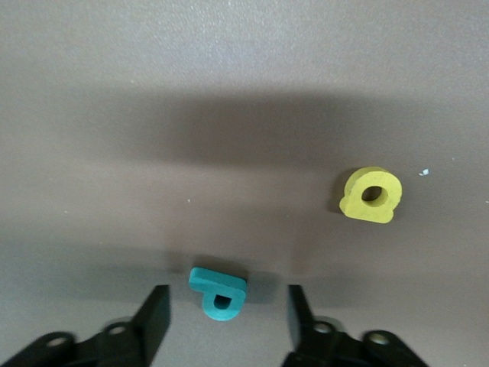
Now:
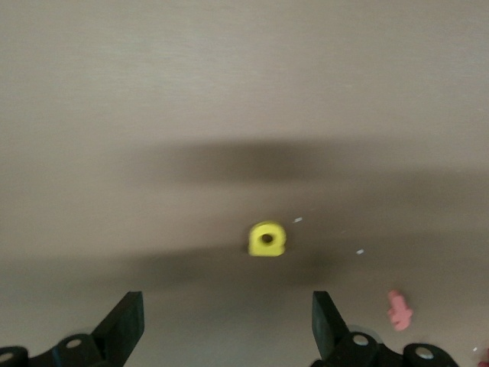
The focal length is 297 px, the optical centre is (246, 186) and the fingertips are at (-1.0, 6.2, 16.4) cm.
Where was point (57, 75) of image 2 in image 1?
out of view
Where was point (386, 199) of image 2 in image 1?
out of view
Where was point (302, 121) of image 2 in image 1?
out of view
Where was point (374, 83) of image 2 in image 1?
out of view
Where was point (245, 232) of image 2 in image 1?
[340, 178]
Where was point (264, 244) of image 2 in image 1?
[369, 203]
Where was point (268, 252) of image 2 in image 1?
[373, 215]
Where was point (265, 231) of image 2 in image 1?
[374, 182]
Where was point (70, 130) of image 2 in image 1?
out of view
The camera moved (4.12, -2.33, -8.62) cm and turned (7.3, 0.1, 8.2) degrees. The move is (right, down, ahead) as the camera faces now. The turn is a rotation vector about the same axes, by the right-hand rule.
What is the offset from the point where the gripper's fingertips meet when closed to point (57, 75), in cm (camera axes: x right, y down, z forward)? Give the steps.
Match in image 1: out of view, so can't triangulate
Depth ≈ 19.0 cm
Right of the camera ≈ -12.3 cm
Down from the camera ≈ -7.2 cm
Offset = (right, down, depth) − fingertips = (-12.3, -7.2, 19.0) − (-1.0, 6.2, 16.4) = (-11.3, -13.4, 2.6) cm
If I closed now, would that point be between the fingertips? no
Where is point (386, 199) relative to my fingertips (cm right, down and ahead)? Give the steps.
Match in image 1: out of view, so can't triangulate
Depth ≈ 22.2 cm
Right of the camera ≈ 10.6 cm
Down from the camera ≈ 0.9 cm
Offset = (right, down, depth) − fingertips = (10.6, 0.9, 22.2) − (-1.0, 6.2, 16.4) = (11.6, -5.3, 5.8) cm
If I closed now, would that point be between the fingertips? no
